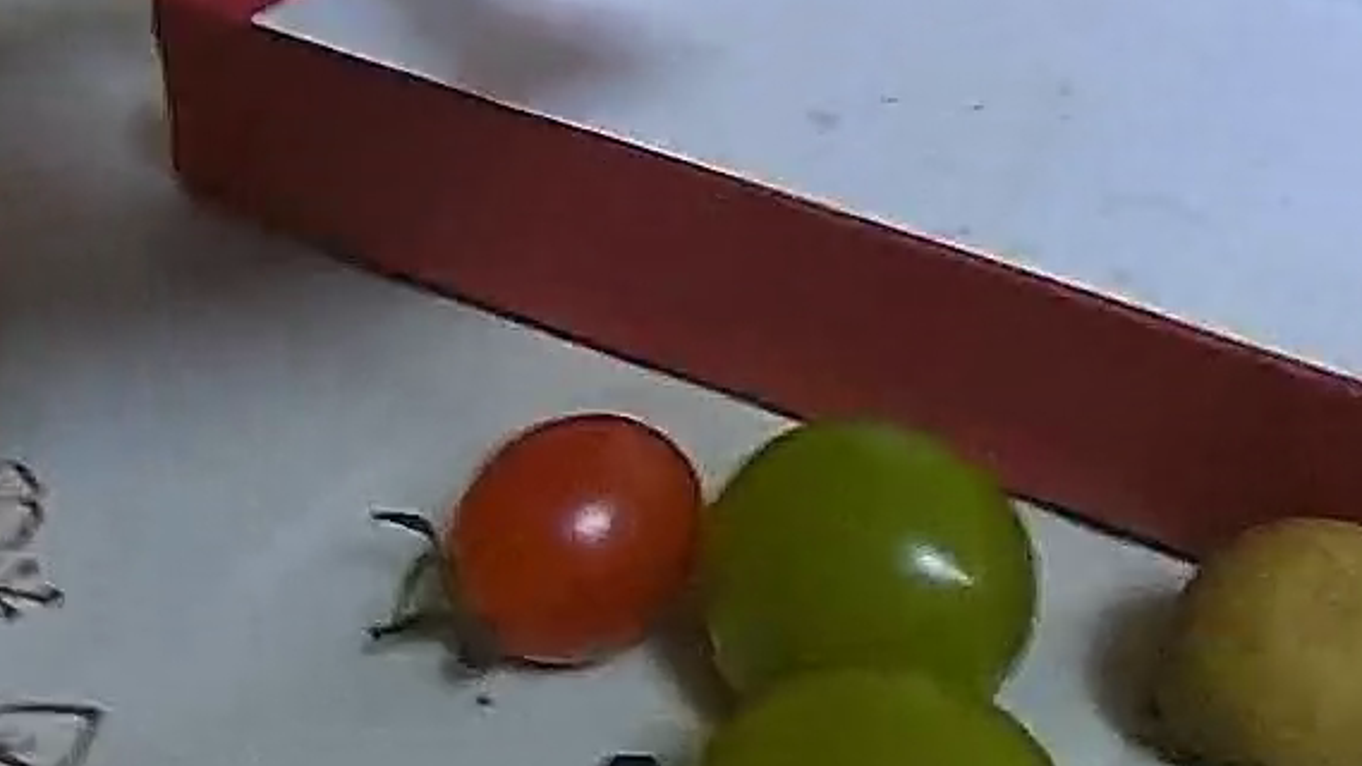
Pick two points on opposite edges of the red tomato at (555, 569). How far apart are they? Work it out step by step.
Physical span ≈ 2.9 cm
Endpoints: (511, 666), (625, 418)
Span in pixels = √((625 − 511)² + (666 − 418)²) = 273 px
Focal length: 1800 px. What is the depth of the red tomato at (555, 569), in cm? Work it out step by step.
Distance = focal length × physical span / span in pixels = 1800 × 2.9 / 273 = 19.1 cm
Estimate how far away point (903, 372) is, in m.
0.214
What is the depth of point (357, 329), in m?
0.237
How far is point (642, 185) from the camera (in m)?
0.214
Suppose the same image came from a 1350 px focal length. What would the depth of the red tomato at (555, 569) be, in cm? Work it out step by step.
Distance = focal length × physical span / span in pixels = 1350 × 2.9 / 273 = 14.3 cm
